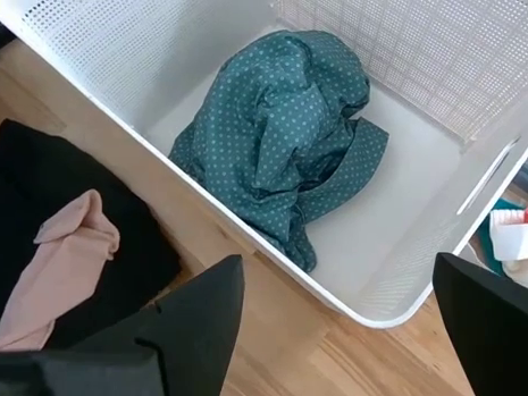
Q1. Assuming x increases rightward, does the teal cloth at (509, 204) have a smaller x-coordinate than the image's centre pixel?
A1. No

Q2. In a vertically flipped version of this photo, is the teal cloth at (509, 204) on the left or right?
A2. Right

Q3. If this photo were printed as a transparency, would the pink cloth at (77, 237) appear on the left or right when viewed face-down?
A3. Right

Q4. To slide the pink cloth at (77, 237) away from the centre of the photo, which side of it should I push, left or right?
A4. Right

